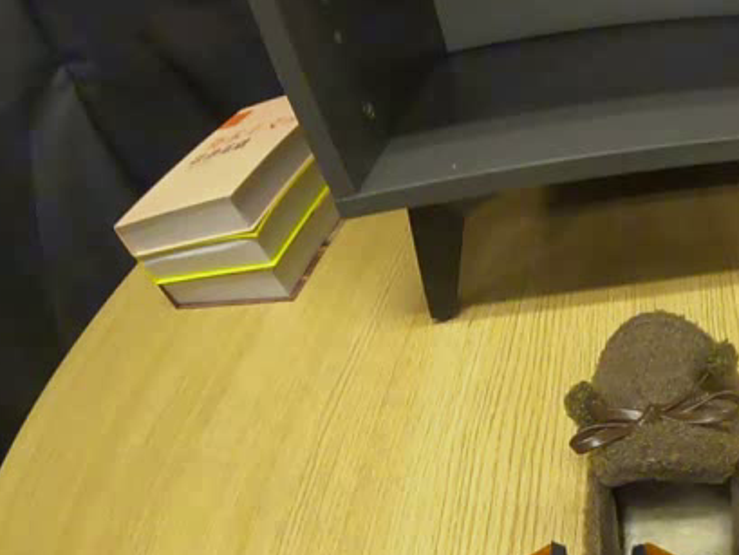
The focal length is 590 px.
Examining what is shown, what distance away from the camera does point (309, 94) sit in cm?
30.6

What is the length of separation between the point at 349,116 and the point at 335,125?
0.061ft

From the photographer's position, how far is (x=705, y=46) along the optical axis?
1.228 feet

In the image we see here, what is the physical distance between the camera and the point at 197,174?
1.796 ft

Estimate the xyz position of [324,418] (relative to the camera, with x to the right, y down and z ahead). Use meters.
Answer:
(-0.034, 0.103, 0.380)

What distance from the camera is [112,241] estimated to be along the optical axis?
103.0 centimetres

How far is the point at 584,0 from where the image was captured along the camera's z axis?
47.7 cm

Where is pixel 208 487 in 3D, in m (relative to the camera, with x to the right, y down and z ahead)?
(-0.118, 0.152, 0.367)

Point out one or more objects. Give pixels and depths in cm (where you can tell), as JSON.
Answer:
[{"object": "thin brown bow", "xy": [608, 432]}, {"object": "light wooden floor", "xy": [271, 489], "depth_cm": 34.4}]

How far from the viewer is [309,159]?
545 millimetres

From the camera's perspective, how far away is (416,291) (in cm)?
45.5

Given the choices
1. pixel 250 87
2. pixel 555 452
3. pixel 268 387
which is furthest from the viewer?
pixel 250 87

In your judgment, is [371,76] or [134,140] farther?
[134,140]

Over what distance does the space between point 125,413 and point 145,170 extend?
659 mm

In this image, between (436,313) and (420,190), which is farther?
(436,313)

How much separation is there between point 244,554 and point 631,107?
379 mm

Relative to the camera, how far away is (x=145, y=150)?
0.990m

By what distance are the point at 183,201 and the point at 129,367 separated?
0.626 ft
